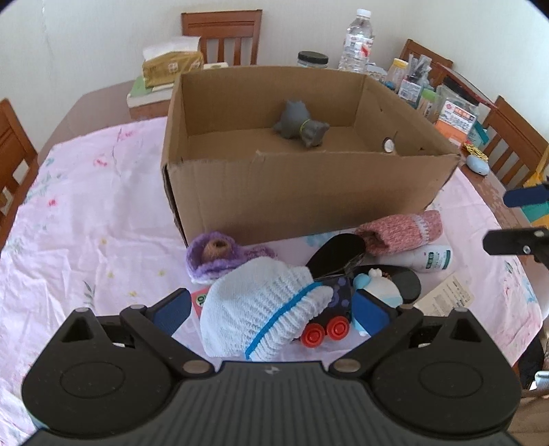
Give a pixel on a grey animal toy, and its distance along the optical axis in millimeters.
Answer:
(302, 125), 332 millimeters

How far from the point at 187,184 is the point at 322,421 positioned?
15.8 cm

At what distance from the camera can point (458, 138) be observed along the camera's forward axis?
1.296ft

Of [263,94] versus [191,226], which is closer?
[191,226]

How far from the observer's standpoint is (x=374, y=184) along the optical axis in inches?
8.28

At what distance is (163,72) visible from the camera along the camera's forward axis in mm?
416

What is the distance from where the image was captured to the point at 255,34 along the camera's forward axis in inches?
37.53

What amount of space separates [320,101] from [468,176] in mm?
324

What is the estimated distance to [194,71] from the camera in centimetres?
27.5

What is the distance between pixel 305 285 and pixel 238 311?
4.4 cm

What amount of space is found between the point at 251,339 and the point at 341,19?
60.45 inches

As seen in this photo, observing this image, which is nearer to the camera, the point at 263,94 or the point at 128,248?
the point at 128,248

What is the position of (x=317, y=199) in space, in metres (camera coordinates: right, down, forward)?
(0.038, -0.026, 0.210)

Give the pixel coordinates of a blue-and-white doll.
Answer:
(377, 288)

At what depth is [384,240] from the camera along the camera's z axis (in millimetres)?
202

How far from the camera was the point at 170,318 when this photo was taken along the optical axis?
0.358 feet

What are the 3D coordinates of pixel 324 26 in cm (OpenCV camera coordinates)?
(27.9, -109.4, 102.4)

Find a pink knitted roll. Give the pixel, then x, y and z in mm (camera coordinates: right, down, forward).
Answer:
[401, 233], at (113, 2, 203)

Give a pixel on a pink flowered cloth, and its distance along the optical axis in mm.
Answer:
(103,220), 246 mm

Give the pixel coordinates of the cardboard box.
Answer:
(295, 192)

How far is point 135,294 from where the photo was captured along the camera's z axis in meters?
0.202

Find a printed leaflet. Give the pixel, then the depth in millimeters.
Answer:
(446,298), 199 millimeters

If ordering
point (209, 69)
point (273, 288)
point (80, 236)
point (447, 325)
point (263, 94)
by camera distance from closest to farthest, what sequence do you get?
point (447, 325)
point (273, 288)
point (80, 236)
point (209, 69)
point (263, 94)
